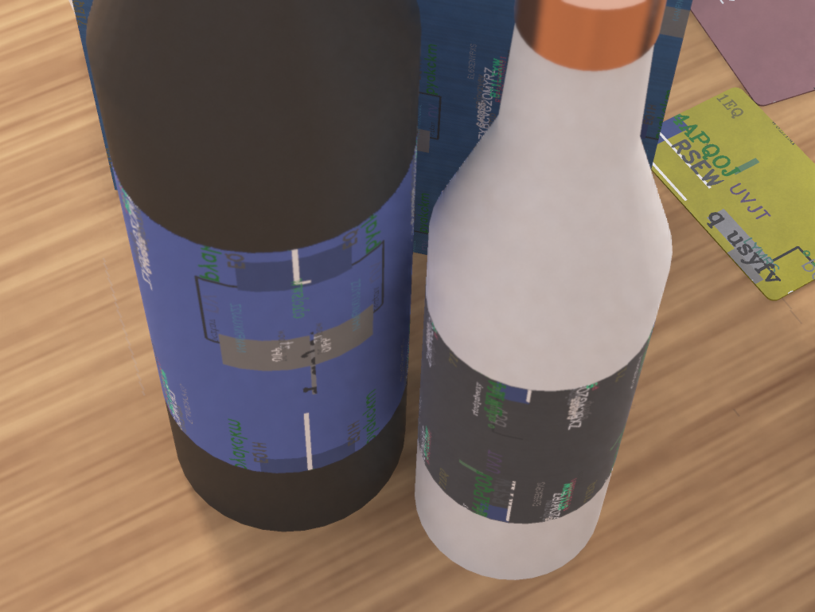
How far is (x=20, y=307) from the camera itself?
1.711ft

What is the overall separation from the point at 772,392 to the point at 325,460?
0.16m

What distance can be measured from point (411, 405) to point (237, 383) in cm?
11.1

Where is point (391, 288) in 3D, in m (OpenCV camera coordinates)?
(-0.004, -0.005, 0.395)

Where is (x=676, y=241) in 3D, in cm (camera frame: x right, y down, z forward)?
(9.7, -2.3, 54.3)

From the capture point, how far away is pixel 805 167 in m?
0.56

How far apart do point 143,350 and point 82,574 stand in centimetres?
8.3

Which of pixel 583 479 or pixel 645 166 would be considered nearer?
pixel 645 166

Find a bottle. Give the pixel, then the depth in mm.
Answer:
[542,294], 347 mm

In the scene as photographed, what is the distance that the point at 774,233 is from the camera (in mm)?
545

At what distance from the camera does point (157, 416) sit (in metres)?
0.50

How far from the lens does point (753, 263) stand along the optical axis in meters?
0.54

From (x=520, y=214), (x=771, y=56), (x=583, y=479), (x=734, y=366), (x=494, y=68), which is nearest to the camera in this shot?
(x=520, y=214)

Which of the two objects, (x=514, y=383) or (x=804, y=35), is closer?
(x=514, y=383)

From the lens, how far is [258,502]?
0.46 m

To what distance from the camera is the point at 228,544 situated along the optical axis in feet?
1.55

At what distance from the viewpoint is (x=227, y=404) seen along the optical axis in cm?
41.4

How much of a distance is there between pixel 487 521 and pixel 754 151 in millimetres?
206
